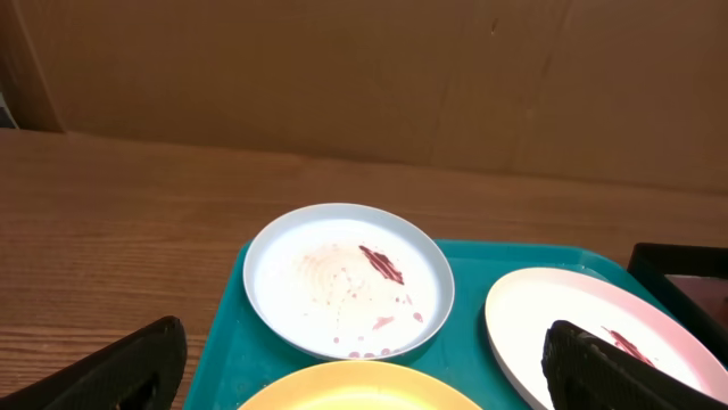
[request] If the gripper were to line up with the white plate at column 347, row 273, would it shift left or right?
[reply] Left.
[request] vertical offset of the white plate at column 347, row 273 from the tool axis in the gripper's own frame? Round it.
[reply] Go 13 centimetres down.
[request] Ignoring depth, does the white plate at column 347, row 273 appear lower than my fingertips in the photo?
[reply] No.
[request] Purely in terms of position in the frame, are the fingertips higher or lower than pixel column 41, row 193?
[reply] The fingertips are lower in the frame.
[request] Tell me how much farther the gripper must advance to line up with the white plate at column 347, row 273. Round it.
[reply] 21 centimetres along the approach axis.
